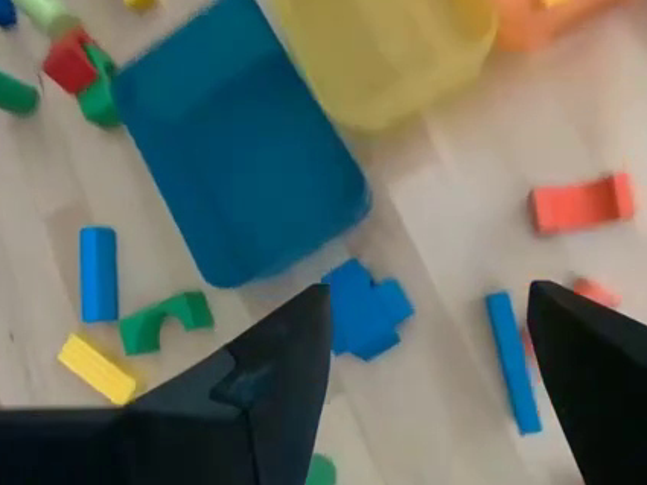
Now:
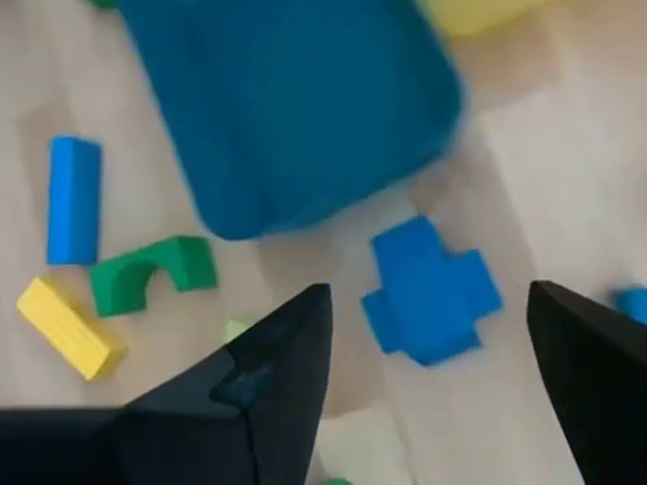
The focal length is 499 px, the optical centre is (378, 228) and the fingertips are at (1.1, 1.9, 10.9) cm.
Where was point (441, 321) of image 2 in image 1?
[373, 327]
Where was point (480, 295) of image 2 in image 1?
[398, 308]
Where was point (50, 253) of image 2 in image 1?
[84, 313]
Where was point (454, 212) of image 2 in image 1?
[376, 254]
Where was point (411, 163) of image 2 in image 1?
[341, 225]
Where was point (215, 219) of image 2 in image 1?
[211, 273]
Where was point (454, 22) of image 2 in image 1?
[363, 126]
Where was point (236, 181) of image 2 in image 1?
[222, 247]
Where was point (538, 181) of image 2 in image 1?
[430, 227]
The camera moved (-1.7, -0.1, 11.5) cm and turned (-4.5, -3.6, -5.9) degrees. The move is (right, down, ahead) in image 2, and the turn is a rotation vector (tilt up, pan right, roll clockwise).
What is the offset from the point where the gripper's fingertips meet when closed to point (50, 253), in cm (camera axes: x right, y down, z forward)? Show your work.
In image 1: (84, 313)
Lens distortion: small
Without the rotation = (84, 313) rotated by (4.5, 3.6, 5.9) degrees = (122, 243)
Shift in x = 122 - 50 = 72 px
Pixels from centre = 122 - 378 = -256 px
Depth = (focal length * move right - pixels from centre * move ahead) / shift = (499 * (-1.7) - (-256) * 11.5) / 72 = (-848.3 - (-2944)) / 72 = 2095.7 / 72 = 29.1 cm
Right of the camera ≈ -19.4 cm
Down from the camera ≈ 1.4 cm
Offset = (right, down, depth) - fingertips = (-19.4, 1.4, 29.1) - (1.1, 1.9, 10.9) = (-20.5, -0.5, 18.2) cm
Between the fingers? no
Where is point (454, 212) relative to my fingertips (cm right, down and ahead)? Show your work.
In image 1: (376, 254)
Lens distortion: small
Without the rotation = (376, 254) rotated by (4.5, 3.6, 5.9) degrees = (407, 216)
Shift in x = 407 - 454 = -47 px
Pixels from centre = 407 - 378 = 29 px
Depth = (focal length * move right - pixels from centre * move ahead) / shift = (499 * (-1.7) - 29 * 11.5) / (-47) = (-848.3 - 333.5) / (-47) = -1181.8 / (-47) = 25.1 cm
Right of the camera = (x - centre x) * depth / focal length = (454 - 378) * 25.1 / 499 = 3.8 cm
Down from the camera = (y - centre y) * depth / focal length = (212 - 228) * 25.1 / 499 = -0.8 cm
Offset = (right, down, depth) - fingertips = (3.8, -0.8, 25.1) - (1.1, 1.9, 10.9) = (2.7, -2.7, 14.2) cm
Between the fingers? no
